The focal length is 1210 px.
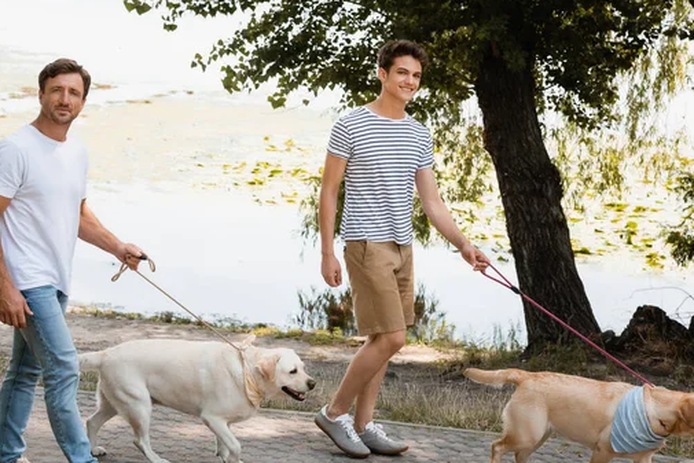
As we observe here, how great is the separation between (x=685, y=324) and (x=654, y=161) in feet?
9.30

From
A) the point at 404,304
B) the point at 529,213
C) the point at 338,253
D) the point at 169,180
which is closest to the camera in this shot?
the point at 404,304

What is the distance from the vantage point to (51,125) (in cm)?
578

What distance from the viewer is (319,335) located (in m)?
16.2

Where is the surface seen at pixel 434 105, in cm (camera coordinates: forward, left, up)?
(1558, -113, 162)

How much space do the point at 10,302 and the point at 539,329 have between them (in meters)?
9.39

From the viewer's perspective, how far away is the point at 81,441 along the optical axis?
5754mm

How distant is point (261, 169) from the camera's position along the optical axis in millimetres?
24424

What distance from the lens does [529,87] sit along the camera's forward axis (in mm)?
14024

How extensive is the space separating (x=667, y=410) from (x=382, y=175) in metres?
2.01

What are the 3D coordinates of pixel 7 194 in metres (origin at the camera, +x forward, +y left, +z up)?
(5.56, 1.55, 0.17)

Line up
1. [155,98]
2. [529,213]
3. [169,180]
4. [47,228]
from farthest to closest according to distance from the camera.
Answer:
[155,98] → [169,180] → [529,213] → [47,228]

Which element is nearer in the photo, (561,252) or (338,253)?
(561,252)

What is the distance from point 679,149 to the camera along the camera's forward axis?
16.8 m

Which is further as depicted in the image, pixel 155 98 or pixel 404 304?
pixel 155 98

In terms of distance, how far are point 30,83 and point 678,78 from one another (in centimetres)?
1824

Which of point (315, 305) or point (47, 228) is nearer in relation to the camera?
point (47, 228)

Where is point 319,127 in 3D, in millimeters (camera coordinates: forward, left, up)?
(25893, 586, 2227)

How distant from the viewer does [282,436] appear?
7.76 meters

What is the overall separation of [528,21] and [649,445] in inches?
308

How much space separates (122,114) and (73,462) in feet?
76.0

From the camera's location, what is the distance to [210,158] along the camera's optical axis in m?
25.3

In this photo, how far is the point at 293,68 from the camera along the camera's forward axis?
14399 mm
